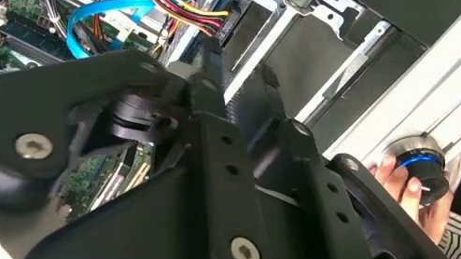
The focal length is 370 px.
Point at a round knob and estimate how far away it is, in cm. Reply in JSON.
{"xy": [418, 154], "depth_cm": 41.6}
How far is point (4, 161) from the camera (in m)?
0.062
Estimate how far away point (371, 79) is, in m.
0.193
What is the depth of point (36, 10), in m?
0.339
